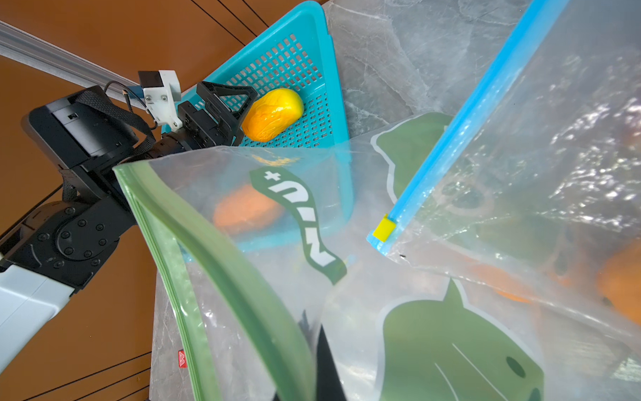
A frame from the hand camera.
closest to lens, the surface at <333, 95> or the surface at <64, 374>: The surface at <333, 95>.
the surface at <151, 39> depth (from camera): 47 cm.
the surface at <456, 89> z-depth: 29 cm.
